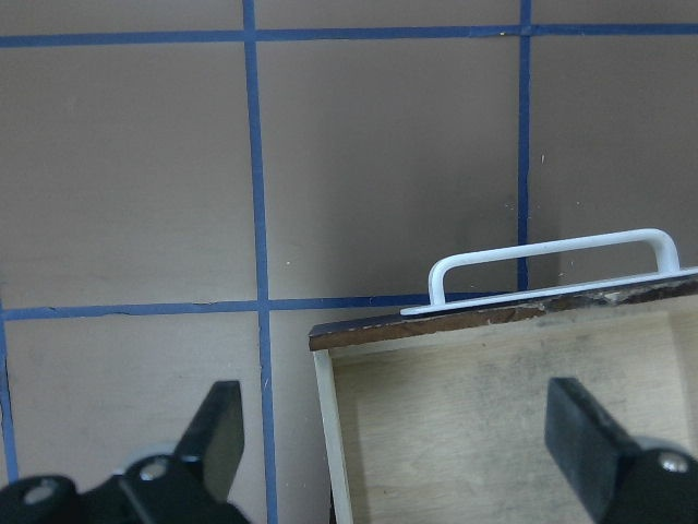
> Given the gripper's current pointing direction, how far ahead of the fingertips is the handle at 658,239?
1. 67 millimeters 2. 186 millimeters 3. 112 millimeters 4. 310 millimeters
2. 186 millimeters
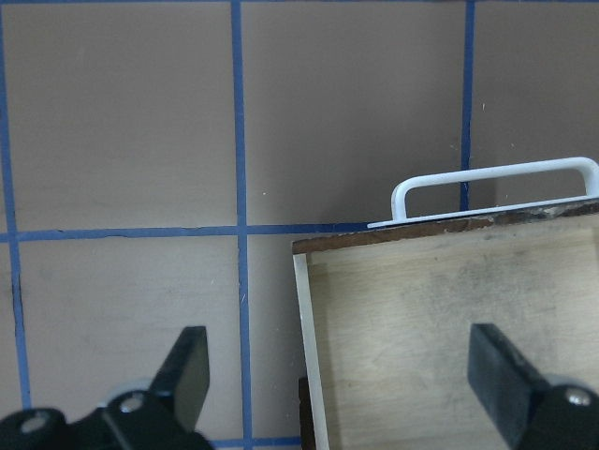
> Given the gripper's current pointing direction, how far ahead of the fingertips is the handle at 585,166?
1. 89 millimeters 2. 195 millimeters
2. 195 millimeters
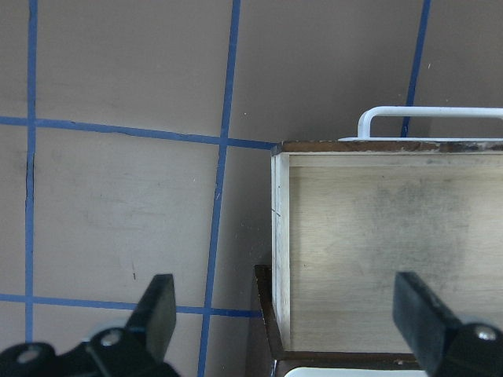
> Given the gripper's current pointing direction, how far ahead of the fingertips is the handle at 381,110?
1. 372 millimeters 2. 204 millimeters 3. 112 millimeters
2. 204 millimeters
